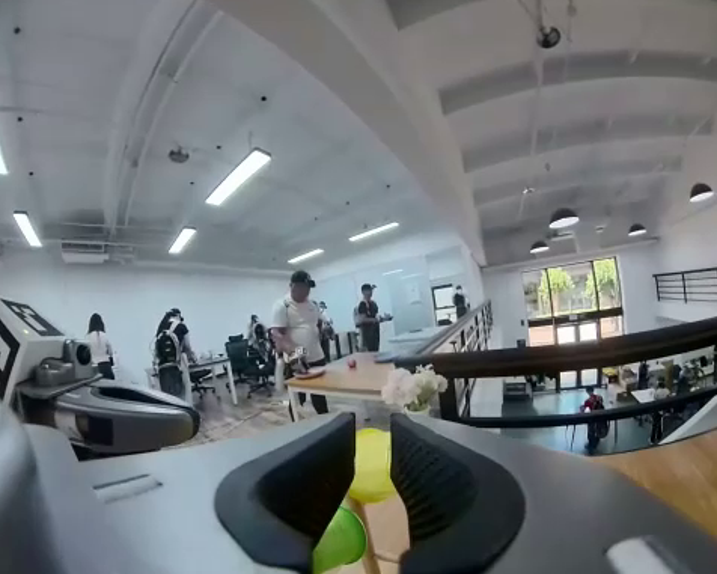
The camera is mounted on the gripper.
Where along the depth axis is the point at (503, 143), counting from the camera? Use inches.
Roughly 124.3 in.
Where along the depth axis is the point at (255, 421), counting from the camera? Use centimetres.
That's 255.8 cm.
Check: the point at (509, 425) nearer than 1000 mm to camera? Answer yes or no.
Yes
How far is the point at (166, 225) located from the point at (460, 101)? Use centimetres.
Around 580.6 cm.
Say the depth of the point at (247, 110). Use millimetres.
The camera is 2209 mm from the point at (247, 110).
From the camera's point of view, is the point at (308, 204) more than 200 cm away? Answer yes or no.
Yes
